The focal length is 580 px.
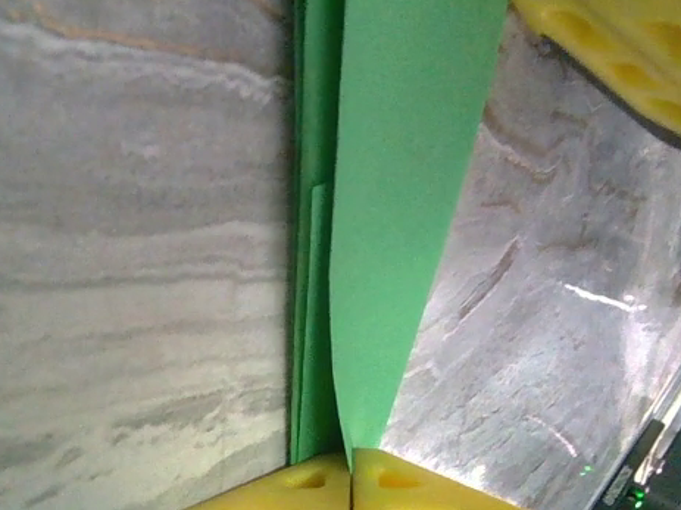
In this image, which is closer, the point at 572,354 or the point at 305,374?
the point at 305,374

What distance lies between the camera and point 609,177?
0.161m

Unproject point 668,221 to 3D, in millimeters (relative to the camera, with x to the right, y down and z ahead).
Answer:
(141, -14, 246)

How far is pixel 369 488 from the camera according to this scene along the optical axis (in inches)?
2.99

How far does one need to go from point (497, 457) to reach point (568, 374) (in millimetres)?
49

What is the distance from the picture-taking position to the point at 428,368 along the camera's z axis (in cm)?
11.0

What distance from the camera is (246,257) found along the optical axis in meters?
0.066

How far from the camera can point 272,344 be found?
0.241ft

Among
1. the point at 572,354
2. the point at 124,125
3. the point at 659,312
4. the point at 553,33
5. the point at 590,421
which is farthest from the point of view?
the point at 659,312

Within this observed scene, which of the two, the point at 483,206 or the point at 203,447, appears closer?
the point at 203,447

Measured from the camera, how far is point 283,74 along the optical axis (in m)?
0.062

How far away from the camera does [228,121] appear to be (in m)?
0.058

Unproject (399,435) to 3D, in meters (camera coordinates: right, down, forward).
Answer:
(0.011, 0.035, 0.110)

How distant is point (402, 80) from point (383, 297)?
3.1 cm

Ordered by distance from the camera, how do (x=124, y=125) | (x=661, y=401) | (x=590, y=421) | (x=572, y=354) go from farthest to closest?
(x=661, y=401) > (x=590, y=421) > (x=572, y=354) > (x=124, y=125)

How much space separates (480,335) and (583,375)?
0.109 metres

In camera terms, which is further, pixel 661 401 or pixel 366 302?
pixel 661 401

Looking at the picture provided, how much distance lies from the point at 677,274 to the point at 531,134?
0.245 meters

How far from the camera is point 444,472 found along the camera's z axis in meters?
0.134

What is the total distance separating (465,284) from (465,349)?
0.056 feet

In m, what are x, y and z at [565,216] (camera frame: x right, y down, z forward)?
(0.056, -0.009, 0.143)

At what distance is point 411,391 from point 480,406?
38 millimetres

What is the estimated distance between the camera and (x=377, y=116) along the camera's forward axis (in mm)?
72
